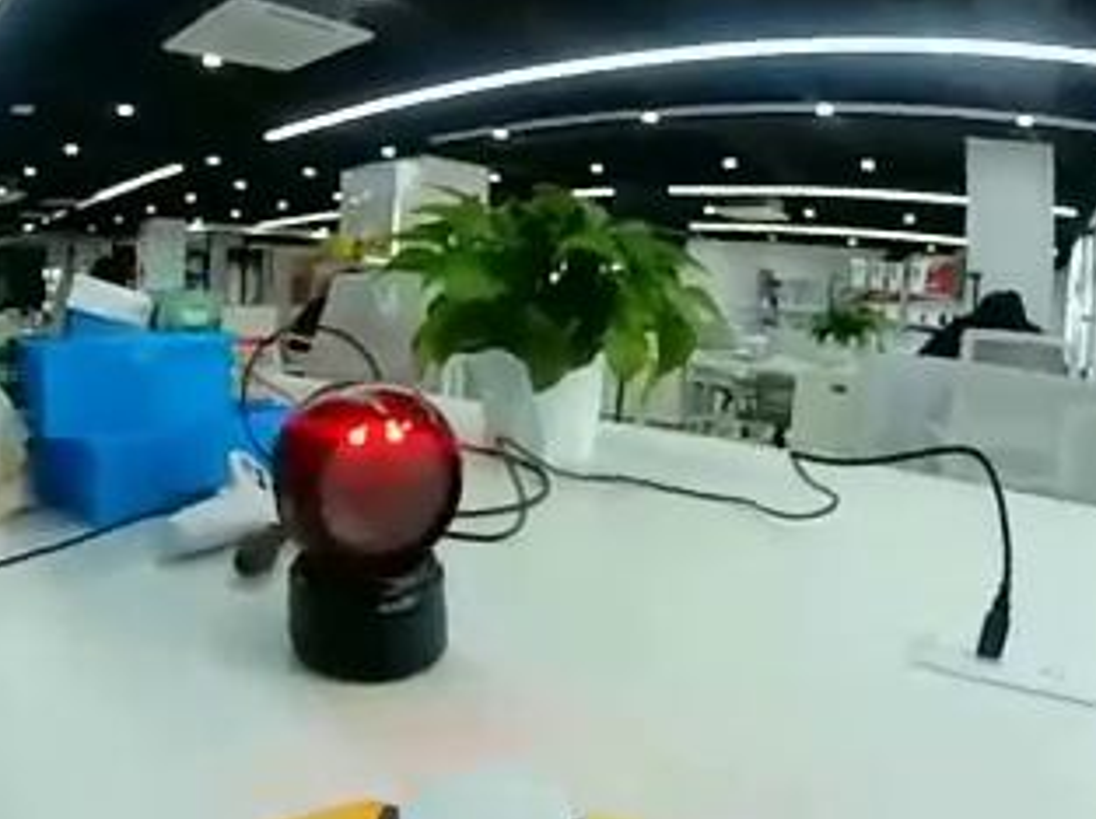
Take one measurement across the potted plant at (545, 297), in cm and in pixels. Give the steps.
Actual span ≈ 25.7 cm
Opposite edges: (457, 205), (624, 379)
Apparent span = sqrt((624 - 457)^2 + (379 - 205)^2) = 241 px
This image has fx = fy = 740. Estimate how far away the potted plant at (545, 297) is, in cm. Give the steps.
Depth = focal length * actual span / apparent span = 740 * 25.7 / 241 = 78.9 cm
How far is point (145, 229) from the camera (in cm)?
512.6
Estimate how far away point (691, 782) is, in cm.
27.0
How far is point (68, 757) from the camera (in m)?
0.251
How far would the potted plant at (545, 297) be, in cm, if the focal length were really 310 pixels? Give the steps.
Depth = focal length * actual span / apparent span = 310 * 25.7 / 241 = 33.1 cm
